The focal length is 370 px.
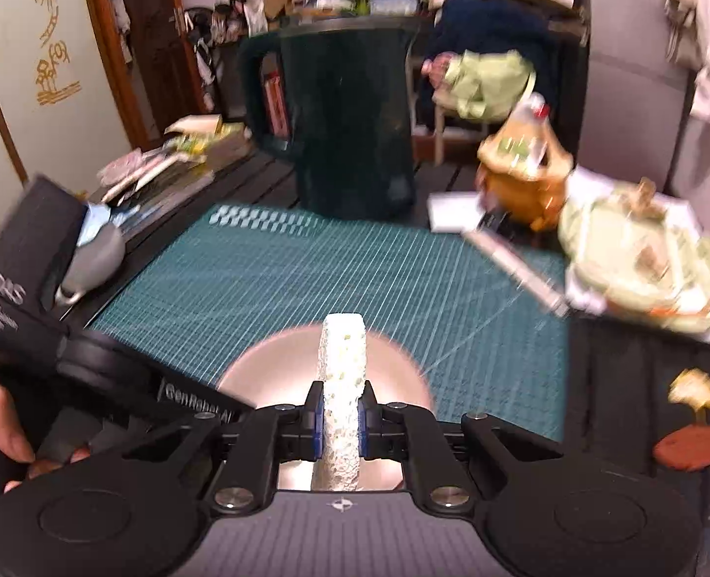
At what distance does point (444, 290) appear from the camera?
0.316 m

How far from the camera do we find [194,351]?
0.290m

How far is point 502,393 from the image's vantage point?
0.769 ft

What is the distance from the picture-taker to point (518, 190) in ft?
1.115

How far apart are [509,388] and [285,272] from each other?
0.759 ft

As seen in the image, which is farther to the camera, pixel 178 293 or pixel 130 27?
pixel 130 27

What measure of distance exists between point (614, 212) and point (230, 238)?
459 mm

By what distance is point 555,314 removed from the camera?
281 millimetres

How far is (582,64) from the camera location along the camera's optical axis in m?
1.135

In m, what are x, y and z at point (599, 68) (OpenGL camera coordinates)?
(1.071, 0.978, -1.121)

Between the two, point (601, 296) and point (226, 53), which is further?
point (226, 53)

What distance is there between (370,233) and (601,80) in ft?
5.186

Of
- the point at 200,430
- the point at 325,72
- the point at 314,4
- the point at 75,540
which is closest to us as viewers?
the point at 75,540

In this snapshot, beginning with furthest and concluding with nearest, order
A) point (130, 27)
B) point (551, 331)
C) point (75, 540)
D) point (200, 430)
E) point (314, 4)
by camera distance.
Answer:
1. point (130, 27)
2. point (314, 4)
3. point (551, 331)
4. point (200, 430)
5. point (75, 540)

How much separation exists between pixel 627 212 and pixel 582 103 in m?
1.371

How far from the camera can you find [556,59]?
982 mm

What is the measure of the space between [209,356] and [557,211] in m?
0.360

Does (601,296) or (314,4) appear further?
(314,4)

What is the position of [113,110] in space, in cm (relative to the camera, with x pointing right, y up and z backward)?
(-120.6, 92.4, -140.3)

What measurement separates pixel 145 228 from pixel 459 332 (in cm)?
44.6

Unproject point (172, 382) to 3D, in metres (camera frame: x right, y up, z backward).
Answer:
(-0.068, -0.034, -0.121)

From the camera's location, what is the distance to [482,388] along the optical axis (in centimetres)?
24.0

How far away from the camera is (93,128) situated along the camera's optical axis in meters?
1.322
